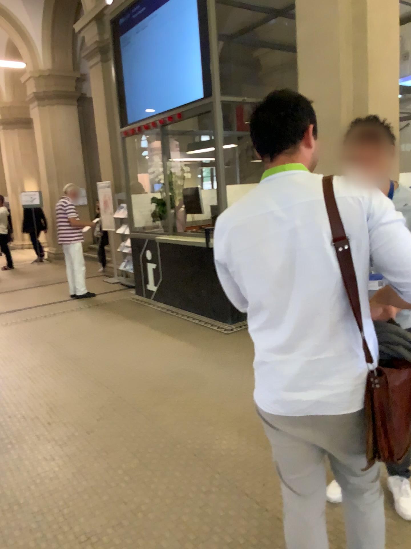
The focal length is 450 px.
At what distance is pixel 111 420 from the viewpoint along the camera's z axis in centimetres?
316

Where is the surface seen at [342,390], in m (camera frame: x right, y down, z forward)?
(0.40, 0.34, 1.31)

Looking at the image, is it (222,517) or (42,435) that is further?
(42,435)

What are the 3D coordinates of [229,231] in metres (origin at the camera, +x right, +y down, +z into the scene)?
(0.07, -0.12, 1.35)

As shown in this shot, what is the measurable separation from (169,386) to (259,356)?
239 cm

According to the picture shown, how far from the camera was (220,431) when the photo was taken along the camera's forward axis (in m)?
2.92

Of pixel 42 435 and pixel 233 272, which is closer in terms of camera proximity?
pixel 233 272

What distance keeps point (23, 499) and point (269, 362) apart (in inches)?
70.7

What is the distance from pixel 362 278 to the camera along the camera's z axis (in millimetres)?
1218

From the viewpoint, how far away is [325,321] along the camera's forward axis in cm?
126

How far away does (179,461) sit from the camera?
262 centimetres

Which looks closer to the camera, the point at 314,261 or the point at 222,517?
the point at 314,261

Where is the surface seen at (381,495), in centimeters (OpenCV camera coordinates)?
(68, 87, 176)

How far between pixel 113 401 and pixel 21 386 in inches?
37.0

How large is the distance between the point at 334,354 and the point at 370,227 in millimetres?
372

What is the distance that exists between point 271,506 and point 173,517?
0.48m

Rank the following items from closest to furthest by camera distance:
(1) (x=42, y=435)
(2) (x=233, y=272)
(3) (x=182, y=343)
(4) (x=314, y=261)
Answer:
(4) (x=314, y=261) → (2) (x=233, y=272) → (1) (x=42, y=435) → (3) (x=182, y=343)

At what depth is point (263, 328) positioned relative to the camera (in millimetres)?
1365

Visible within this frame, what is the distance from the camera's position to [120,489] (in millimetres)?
2406

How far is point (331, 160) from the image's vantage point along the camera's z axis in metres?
4.63

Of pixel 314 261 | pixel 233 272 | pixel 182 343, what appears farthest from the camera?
pixel 182 343

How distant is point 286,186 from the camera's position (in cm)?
127

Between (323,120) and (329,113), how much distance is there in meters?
0.09
